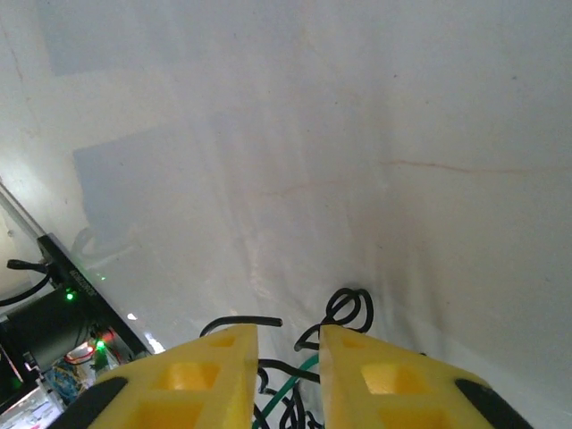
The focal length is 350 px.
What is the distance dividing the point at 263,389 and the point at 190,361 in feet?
0.375

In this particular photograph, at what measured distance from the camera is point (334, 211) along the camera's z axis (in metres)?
0.099

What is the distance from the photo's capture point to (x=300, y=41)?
0.277 feet

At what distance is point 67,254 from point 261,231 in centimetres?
32.1

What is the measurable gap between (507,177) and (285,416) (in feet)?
0.472

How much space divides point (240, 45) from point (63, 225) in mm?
302

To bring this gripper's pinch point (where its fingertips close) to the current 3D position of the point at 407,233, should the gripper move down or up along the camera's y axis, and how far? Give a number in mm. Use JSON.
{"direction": "up", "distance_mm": 29}

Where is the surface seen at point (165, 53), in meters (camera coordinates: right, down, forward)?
(-0.041, -0.056, 0.121)

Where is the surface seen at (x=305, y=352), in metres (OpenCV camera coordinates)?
(0.008, 0.054, 0.138)

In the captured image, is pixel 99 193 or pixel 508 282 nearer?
pixel 508 282

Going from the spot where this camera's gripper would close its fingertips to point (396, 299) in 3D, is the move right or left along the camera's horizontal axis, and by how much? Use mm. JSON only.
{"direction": "right", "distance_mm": 30}

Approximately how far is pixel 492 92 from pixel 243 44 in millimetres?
64

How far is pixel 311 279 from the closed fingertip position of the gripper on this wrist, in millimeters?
28

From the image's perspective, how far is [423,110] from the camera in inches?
2.85

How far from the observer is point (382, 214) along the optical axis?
0.089 meters

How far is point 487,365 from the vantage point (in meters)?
0.086

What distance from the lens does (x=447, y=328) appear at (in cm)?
9.0

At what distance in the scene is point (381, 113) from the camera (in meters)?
0.079

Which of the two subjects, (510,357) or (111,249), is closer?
(510,357)

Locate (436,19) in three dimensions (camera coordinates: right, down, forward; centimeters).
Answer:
(2.8, -3.6, 6.4)

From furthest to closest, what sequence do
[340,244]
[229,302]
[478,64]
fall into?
[229,302], [340,244], [478,64]

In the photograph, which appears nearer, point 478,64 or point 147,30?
point 478,64

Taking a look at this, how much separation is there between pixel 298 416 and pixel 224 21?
0.157 m

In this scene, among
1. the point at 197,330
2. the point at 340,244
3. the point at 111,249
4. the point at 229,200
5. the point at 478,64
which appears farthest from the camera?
the point at 111,249

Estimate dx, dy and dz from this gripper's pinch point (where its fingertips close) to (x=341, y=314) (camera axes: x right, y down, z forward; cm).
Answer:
(1.7, -0.1, 2.0)

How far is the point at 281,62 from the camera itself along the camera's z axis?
3.57 inches

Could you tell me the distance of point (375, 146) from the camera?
0.271 ft
